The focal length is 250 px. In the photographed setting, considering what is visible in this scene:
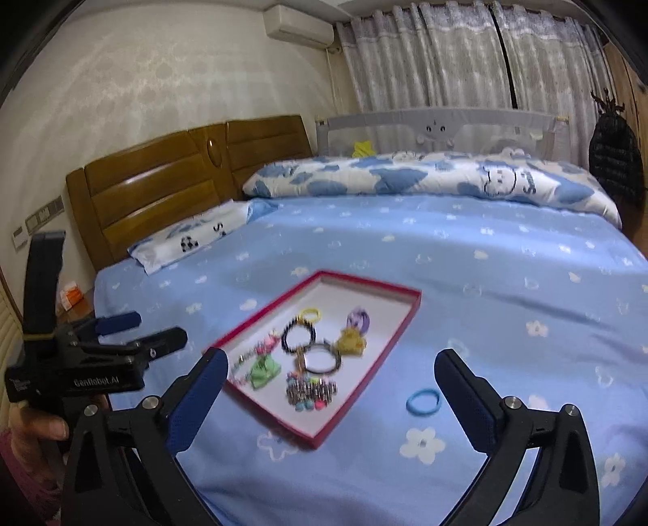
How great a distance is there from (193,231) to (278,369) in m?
0.824

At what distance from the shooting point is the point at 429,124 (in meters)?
1.278

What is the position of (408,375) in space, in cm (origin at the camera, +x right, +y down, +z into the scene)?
(9.5, 11.5, 26.8)

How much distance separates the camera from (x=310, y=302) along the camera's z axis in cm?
43.7

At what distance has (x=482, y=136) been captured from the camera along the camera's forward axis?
3.746 feet

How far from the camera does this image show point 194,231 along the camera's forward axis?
894mm

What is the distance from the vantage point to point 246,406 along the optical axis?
25.6 centimetres

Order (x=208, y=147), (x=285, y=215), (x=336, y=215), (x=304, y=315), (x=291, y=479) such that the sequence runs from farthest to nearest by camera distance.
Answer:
(x=208, y=147) > (x=285, y=215) > (x=336, y=215) > (x=304, y=315) > (x=291, y=479)

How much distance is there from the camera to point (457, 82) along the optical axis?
4.516 ft

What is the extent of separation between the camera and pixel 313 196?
1.192 m

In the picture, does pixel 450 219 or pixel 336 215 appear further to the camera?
pixel 336 215

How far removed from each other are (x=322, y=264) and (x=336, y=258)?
0.036 m

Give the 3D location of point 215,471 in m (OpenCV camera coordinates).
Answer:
(-0.117, 0.200, 0.179)

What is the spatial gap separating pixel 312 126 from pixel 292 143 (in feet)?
1.048

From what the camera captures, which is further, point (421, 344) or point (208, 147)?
point (208, 147)

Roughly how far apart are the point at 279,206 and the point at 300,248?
1.816 ft

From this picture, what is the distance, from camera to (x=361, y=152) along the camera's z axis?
1630 millimetres
